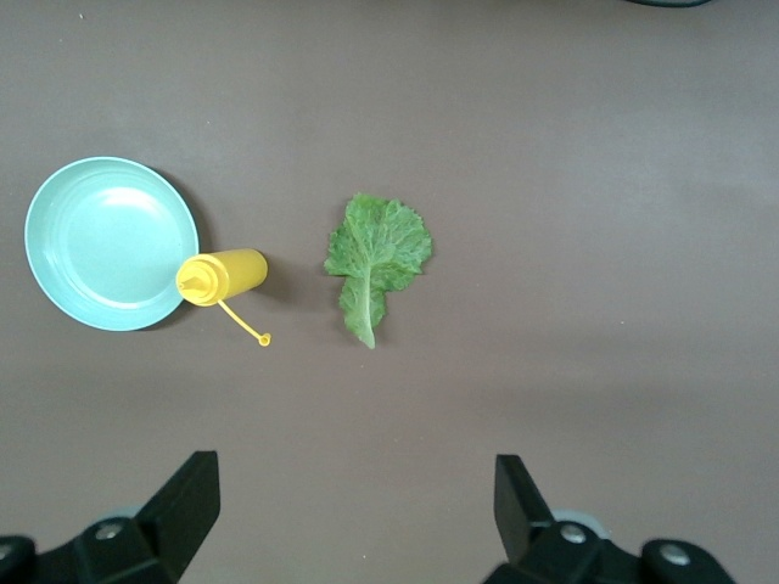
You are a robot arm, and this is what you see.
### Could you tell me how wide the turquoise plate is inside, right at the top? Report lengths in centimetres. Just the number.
18.4

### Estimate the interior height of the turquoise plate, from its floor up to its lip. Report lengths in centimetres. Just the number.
1.7

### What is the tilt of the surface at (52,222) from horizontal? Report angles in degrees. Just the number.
27

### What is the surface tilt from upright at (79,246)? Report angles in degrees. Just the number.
88

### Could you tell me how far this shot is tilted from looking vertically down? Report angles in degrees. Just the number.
8

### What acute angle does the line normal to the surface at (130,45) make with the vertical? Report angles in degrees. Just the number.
0

